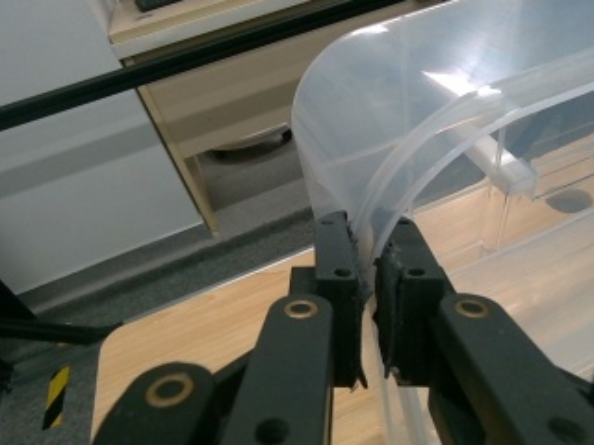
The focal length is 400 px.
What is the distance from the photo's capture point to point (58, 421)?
1087 millimetres

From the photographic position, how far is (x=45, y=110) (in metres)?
0.85

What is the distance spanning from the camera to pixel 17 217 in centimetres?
127.0

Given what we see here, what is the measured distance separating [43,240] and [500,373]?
1530 millimetres

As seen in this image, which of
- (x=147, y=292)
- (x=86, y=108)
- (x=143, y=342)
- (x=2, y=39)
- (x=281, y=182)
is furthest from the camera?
(x=281, y=182)

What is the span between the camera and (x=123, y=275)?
58.25 inches

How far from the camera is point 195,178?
4.876 feet

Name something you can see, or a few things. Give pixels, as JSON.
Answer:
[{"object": "lid", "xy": [372, 139]}]

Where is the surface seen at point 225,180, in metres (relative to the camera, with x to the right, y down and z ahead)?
(-0.316, -0.187, 1.819)

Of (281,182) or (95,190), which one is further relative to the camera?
(281,182)

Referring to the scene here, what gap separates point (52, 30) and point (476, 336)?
128.5 centimetres

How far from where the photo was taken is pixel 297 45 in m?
1.28

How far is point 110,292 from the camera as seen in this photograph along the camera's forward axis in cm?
143.9

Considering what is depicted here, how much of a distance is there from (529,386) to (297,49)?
136.4 centimetres

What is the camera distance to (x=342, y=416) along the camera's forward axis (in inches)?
12.85

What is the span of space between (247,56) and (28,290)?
3.533 ft

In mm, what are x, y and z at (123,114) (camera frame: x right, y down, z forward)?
(-507, -319, 1202)

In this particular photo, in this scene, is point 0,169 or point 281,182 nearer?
point 0,169
